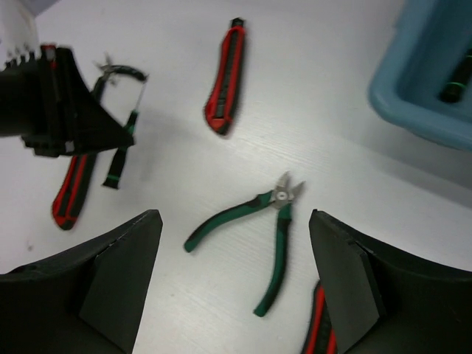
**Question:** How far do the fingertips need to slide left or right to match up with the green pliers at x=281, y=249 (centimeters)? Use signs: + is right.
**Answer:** 5.0

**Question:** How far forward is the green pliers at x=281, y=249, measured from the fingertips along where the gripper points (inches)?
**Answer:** 2.4

